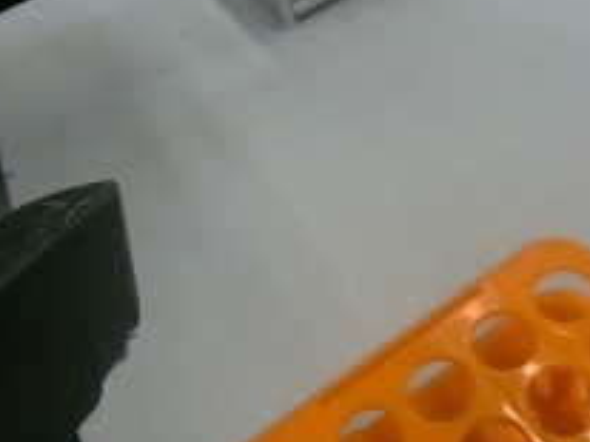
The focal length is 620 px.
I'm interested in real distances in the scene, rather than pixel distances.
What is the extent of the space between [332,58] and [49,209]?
290mm

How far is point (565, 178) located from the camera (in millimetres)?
251

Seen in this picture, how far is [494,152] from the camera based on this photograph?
0.895ft

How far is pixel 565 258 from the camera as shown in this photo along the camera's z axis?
0.17m

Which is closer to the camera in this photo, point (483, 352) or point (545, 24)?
point (483, 352)

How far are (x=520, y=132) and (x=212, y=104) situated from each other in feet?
0.56

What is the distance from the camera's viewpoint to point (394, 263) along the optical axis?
25.0cm

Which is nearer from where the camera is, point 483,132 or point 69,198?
point 69,198

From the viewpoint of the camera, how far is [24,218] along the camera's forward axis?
0.08 metres

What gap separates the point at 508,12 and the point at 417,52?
0.193 feet

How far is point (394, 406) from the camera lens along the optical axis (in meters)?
0.16

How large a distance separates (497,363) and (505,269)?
2.9 cm

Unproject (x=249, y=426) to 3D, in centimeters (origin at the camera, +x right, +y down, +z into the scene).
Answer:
(-1.5, 7.2, 22.5)

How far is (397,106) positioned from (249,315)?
0.430 ft

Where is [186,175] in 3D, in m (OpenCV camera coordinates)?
(-0.053, -0.023, 0.325)

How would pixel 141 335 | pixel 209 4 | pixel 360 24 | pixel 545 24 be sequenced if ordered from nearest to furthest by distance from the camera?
pixel 141 335
pixel 545 24
pixel 360 24
pixel 209 4

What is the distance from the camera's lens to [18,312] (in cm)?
7.0

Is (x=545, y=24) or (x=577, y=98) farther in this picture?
(x=545, y=24)

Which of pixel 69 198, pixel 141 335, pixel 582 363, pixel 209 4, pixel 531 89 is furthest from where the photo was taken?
pixel 209 4

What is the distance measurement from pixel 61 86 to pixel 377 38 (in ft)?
0.67

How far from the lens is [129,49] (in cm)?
42.1

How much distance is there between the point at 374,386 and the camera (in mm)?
167

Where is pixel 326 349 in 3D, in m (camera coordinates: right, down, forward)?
(0.013, 0.048, 0.235)
